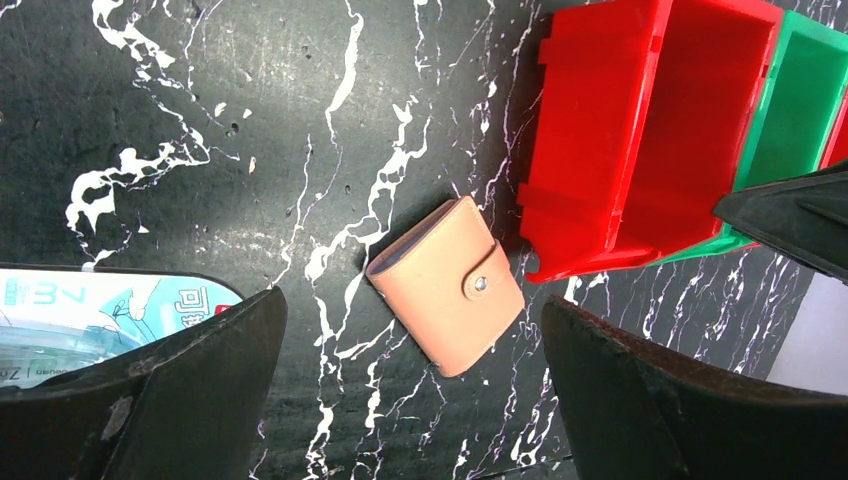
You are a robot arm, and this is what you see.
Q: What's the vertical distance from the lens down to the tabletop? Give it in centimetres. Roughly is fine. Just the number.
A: 22
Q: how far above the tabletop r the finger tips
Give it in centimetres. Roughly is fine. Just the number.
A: 10
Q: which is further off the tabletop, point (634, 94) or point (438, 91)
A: point (634, 94)
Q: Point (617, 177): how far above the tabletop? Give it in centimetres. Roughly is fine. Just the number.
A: 8
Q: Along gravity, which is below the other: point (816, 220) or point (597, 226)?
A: point (597, 226)
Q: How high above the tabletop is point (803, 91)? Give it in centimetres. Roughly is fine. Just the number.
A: 8
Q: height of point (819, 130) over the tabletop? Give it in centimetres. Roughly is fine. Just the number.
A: 10
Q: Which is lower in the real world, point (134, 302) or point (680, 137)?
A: point (134, 302)
